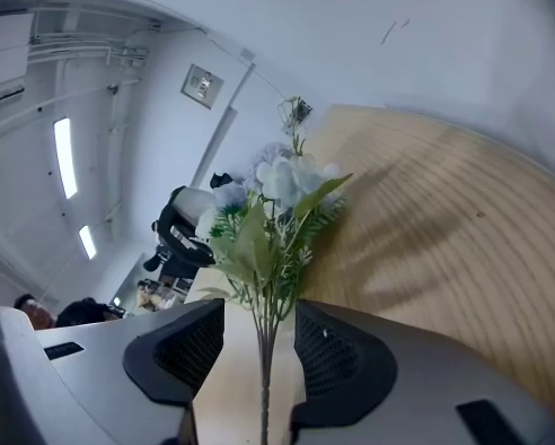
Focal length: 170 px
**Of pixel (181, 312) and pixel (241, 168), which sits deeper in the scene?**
pixel (241, 168)

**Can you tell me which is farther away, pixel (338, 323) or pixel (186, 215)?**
pixel (186, 215)

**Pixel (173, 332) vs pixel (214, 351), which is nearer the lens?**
pixel (173, 332)

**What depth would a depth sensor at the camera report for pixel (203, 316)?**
approx. 3.0 inches

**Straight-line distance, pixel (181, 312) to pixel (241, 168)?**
approx. 109.7 inches

